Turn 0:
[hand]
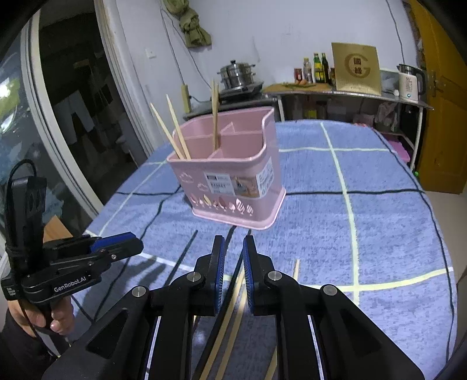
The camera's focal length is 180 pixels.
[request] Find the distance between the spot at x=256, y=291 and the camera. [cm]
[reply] 7 centimetres
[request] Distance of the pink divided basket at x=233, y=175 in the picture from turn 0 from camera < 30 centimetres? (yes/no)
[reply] yes
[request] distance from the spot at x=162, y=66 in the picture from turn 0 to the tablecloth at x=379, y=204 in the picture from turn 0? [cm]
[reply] 145 centimetres
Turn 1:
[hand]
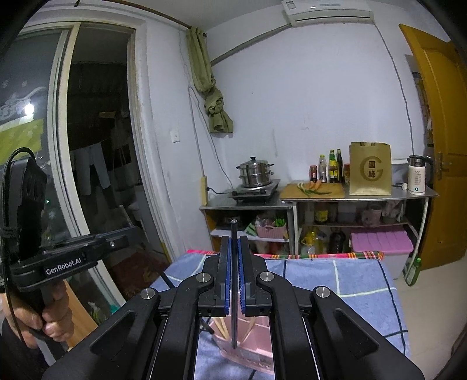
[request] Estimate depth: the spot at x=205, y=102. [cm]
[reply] 151 centimetres
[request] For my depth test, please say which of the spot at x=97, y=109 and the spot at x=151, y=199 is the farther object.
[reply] the spot at x=97, y=109
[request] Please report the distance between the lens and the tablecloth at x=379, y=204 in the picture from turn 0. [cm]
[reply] 20 centimetres
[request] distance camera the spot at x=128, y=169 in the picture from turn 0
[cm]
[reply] 255 centimetres
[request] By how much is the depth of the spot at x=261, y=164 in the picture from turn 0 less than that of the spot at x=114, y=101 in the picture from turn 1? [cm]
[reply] 201 centimetres
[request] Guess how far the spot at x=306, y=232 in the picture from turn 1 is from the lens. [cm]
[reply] 142 centimetres
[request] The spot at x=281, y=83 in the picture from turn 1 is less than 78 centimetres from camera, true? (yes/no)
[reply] no
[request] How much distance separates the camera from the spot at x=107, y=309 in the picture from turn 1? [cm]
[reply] 79 centimetres
